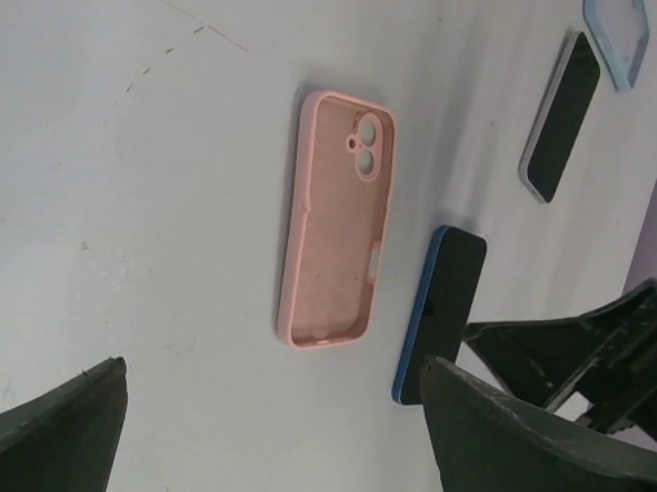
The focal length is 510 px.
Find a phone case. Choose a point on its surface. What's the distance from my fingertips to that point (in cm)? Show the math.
Where the fingertips would meet: pixel (272, 362), depth ≈ 14.9 cm
Phone case: pixel (342, 190), depth ≈ 31.4 cm
Ahead = object depth − fingertip depth = 31.4 − 14.9 = 16.5 cm
Right of the fingertips ≈ 4.1 cm
Down from the fingertips ≈ -8.7 cm
Distance = √(ahead² + right² + down²) = √(16.5² + 4.1² + (-8.7)²) = 19.1 cm
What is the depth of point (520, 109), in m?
0.432
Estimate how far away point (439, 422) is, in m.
0.134
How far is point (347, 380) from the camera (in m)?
0.361
